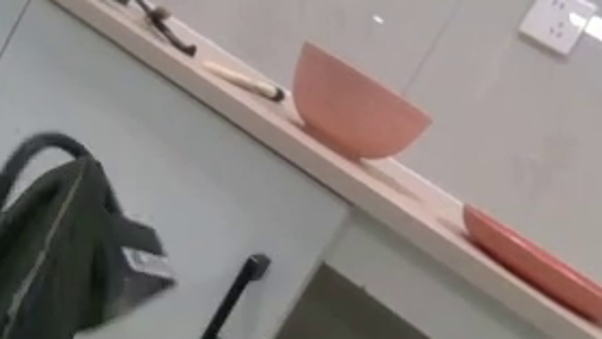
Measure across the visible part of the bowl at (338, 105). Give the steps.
True size ≈ 12.3 cm
Edges: (293, 78), (406, 146)
Apparent size = sqrt((406 - 293)^2 + (146 - 78)^2) = 132 px
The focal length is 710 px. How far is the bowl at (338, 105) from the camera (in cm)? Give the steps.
Distance from the camera = focal length * true size / apparent size = 710 * 12.3 / 132 = 66.2 cm
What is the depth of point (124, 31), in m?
0.628
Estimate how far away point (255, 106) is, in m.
0.610
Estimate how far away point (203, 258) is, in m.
0.608
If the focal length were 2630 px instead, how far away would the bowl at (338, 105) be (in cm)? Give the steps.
Distance from the camera = focal length * true size / apparent size = 2630 * 12.3 / 132 = 245.1 cm
